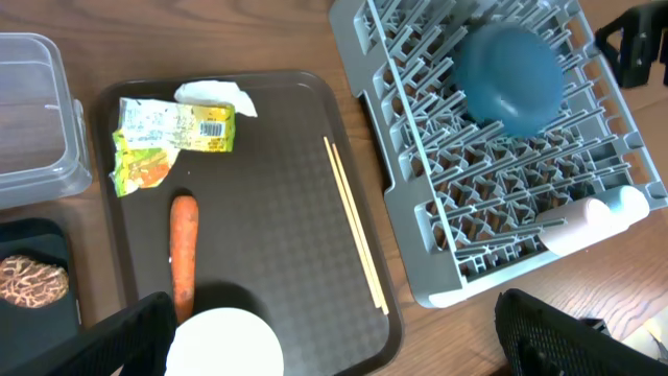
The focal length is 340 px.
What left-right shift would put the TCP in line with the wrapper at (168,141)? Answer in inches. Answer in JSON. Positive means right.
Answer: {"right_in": -7.4}
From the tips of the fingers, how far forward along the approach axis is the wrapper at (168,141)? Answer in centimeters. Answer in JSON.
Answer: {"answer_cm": 29.2}
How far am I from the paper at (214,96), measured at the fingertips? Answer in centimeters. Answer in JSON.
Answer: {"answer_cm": 38.2}
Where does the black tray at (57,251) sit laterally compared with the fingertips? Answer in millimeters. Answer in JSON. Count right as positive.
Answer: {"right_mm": -278}
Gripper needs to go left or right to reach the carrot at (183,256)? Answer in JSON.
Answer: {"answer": "left"}
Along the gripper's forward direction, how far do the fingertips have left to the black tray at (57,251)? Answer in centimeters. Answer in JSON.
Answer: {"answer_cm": 20.2}
